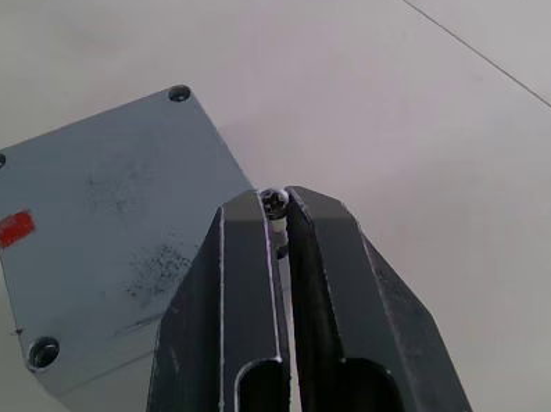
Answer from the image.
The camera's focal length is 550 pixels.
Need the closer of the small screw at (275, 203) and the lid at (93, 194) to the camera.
the small screw
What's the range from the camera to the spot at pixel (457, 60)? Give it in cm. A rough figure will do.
about 27 centimetres
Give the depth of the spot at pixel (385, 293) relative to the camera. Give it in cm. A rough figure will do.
about 7 centimetres
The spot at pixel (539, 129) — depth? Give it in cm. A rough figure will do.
about 24 centimetres
